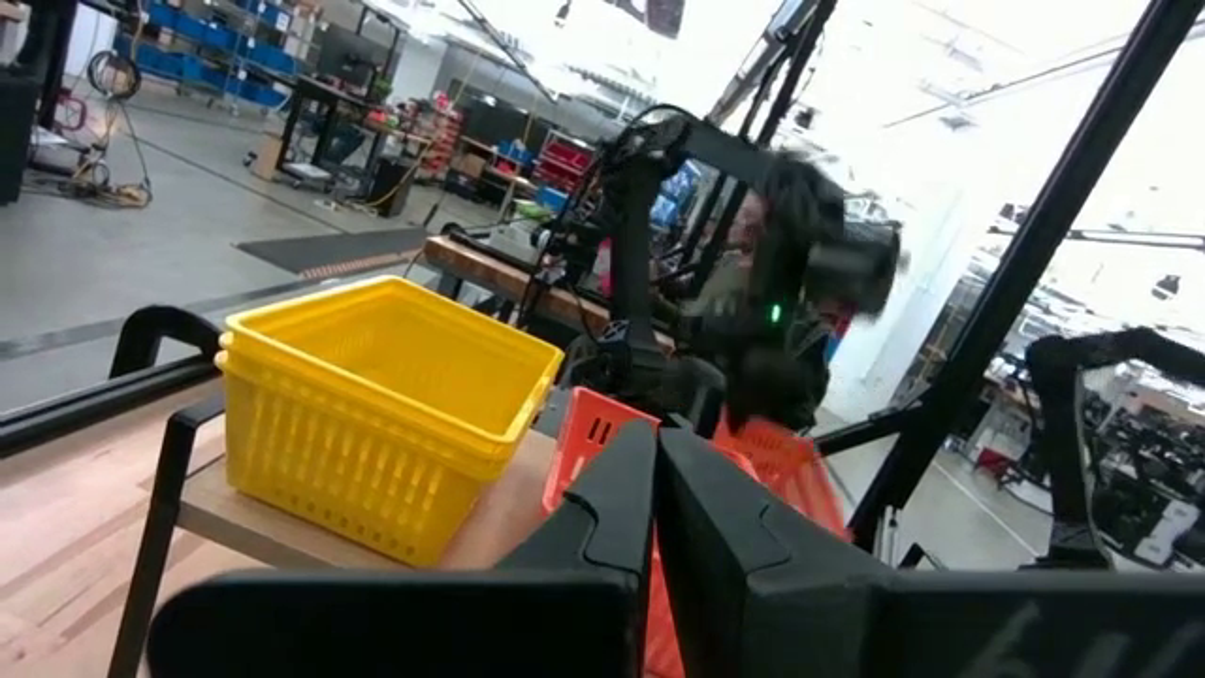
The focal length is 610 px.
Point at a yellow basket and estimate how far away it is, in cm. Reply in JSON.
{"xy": [366, 338], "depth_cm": 33.8}
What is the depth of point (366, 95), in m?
5.12
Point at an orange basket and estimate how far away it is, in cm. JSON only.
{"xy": [592, 424], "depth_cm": 37.1}
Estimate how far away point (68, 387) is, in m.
1.89
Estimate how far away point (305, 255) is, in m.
3.84
